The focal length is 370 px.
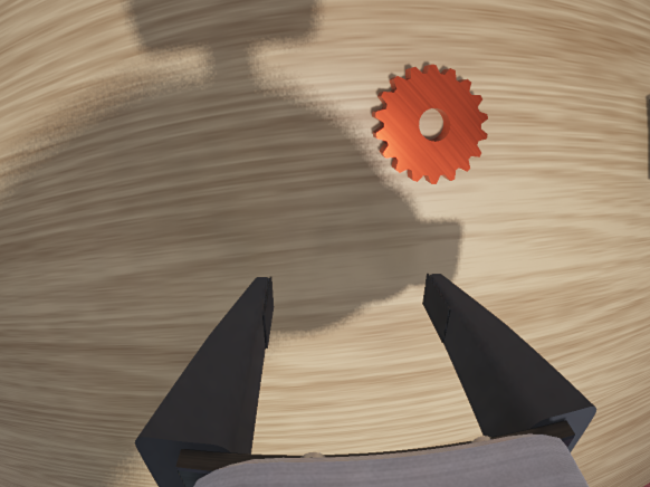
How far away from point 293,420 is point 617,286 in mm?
229

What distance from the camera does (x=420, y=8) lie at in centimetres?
12.8

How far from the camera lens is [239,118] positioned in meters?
0.142

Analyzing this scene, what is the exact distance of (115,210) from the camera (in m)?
0.152

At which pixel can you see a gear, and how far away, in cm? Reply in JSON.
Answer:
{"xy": [407, 117], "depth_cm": 13.8}

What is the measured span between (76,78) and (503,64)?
192mm

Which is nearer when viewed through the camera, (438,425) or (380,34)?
(380,34)

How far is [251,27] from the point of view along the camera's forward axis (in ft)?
0.419

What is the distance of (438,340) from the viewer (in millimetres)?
190

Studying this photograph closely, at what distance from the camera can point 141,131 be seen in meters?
0.140

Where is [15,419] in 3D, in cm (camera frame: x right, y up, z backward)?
(-26.5, -15.0, -20.7)

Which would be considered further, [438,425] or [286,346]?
[438,425]

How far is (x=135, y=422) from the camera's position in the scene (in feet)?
0.672

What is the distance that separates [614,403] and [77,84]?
0.451 meters

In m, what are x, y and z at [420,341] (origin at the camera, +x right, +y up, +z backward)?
(0.052, -0.053, -0.189)

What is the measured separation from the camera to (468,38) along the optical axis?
0.133 m

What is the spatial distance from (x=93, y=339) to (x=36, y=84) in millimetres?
143

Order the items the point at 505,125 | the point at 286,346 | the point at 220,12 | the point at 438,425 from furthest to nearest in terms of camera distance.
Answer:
the point at 438,425 → the point at 286,346 → the point at 505,125 → the point at 220,12
